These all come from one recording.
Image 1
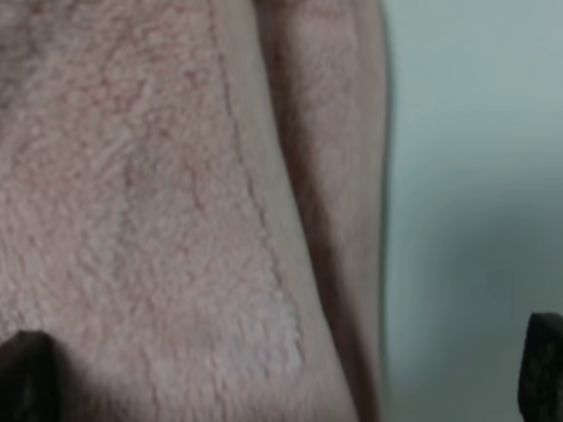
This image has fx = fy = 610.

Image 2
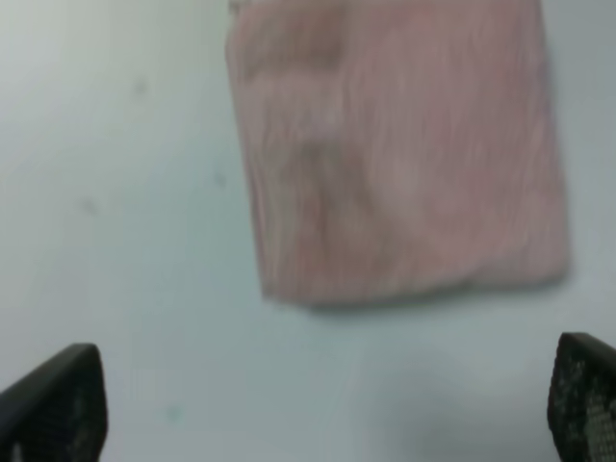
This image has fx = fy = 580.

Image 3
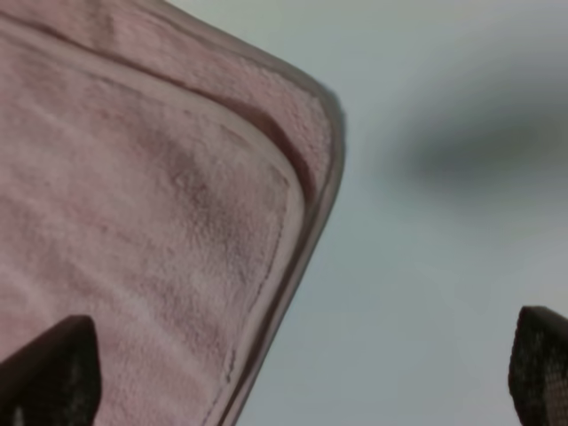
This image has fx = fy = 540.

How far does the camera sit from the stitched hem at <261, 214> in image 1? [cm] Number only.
10.3
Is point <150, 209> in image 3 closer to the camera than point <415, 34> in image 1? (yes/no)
No
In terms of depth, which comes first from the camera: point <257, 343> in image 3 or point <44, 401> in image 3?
point <44, 401> in image 3
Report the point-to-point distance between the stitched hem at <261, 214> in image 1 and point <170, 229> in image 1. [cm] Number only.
1.6
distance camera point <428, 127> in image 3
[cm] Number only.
20.5
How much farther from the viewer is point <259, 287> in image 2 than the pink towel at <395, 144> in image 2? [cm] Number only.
6.8
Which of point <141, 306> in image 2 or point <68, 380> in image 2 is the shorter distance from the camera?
point <68, 380> in image 2
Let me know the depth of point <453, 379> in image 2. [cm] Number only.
36.9
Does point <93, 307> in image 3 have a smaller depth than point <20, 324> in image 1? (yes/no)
No
